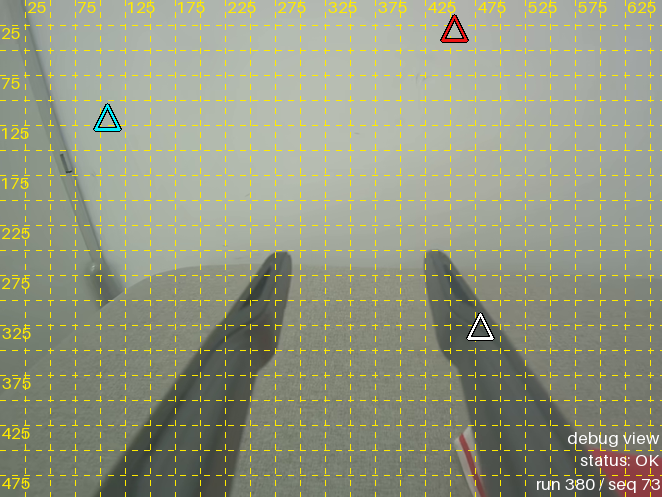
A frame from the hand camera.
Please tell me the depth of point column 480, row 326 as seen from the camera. 7.2 cm
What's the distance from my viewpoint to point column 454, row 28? 48.2 cm
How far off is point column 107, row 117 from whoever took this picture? 63.6 cm
